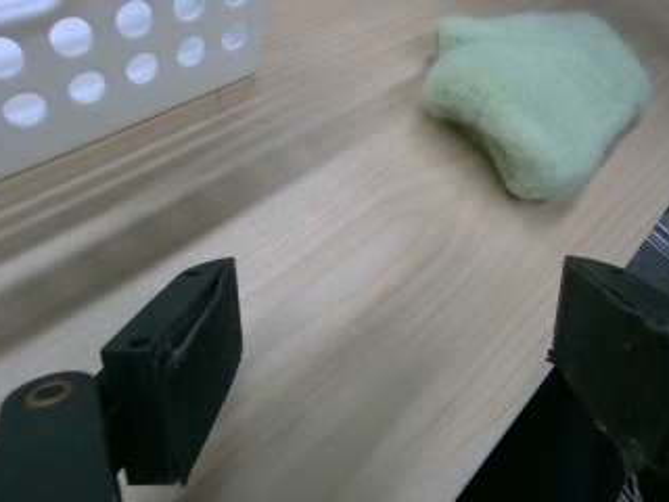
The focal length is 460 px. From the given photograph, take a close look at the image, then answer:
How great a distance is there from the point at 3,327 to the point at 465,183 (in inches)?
5.53

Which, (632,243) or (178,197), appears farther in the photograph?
(632,243)

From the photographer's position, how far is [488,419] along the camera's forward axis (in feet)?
0.403

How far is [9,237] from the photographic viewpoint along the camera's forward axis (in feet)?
0.387

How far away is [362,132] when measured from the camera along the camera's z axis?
16.2 cm

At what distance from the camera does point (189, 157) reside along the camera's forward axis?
141mm

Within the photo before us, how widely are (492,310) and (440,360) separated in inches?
1.01

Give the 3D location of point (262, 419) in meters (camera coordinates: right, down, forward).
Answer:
(-0.017, 0.041, 0.111)

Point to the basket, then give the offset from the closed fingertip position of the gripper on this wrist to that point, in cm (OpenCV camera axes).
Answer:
[55,72], offset (-8.1, -4.9, -0.4)

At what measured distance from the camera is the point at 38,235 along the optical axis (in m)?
0.120

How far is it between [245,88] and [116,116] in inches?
1.76

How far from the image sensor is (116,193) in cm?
13.0

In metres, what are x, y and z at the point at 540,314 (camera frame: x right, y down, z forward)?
(0.067, 0.021, 0.143)

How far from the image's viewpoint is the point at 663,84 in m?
0.224

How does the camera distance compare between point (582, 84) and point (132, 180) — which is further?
point (582, 84)

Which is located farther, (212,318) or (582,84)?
(582,84)

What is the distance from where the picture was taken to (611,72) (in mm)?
173

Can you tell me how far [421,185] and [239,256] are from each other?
6.8 cm
